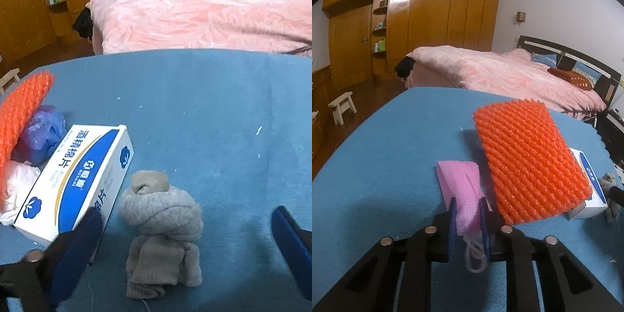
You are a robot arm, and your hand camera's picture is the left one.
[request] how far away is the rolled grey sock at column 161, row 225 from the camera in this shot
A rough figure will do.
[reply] approx. 11 centimetres
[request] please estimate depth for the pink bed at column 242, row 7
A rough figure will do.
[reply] approx. 49 centimetres
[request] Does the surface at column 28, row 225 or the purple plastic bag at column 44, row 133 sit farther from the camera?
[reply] the purple plastic bag at column 44, row 133
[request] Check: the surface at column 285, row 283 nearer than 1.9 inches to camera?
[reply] no
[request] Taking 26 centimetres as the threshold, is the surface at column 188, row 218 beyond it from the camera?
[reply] no
